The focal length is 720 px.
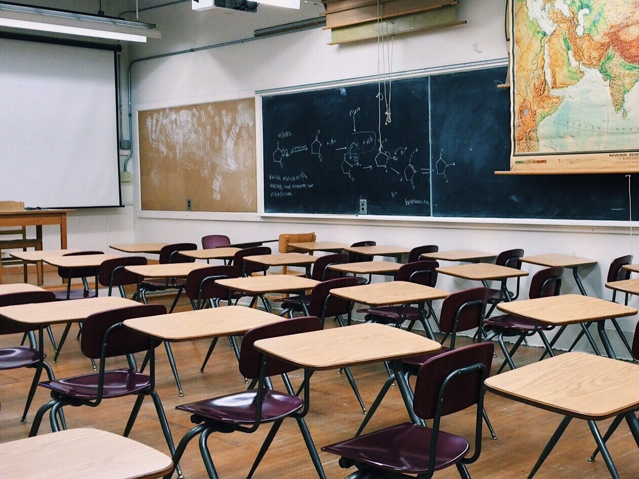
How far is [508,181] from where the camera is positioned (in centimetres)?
635

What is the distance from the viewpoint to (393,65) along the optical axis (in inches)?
283

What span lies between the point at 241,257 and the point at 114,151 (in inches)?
199

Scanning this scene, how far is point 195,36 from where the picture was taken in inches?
379

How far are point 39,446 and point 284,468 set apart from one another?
1.85 m

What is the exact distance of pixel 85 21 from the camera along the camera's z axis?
8.02m

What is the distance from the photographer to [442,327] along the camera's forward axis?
397 cm

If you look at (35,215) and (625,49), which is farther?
(35,215)

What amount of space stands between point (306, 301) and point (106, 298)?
6.43 ft

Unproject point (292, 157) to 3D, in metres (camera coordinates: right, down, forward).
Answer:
(-0.31, -0.94, 8.30)

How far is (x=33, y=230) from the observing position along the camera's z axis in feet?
32.1

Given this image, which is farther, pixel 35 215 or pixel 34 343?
pixel 35 215

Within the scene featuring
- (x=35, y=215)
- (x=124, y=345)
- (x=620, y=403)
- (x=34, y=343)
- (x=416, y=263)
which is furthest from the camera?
(x=35, y=215)

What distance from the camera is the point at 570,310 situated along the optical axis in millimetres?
3539

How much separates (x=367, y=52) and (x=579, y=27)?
2.35 m

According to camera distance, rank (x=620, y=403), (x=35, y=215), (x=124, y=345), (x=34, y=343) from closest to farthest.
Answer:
(x=620, y=403), (x=124, y=345), (x=34, y=343), (x=35, y=215)

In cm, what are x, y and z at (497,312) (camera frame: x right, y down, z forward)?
(161, 66, 658)

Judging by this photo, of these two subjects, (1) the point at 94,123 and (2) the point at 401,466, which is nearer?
(2) the point at 401,466

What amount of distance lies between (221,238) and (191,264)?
2.37 meters

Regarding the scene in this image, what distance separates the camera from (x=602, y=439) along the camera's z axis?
3.28 meters

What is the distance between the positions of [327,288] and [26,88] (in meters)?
7.08

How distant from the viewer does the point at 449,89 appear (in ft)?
22.1

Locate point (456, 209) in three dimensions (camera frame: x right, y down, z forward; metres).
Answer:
(1.28, -0.28, 6.76)
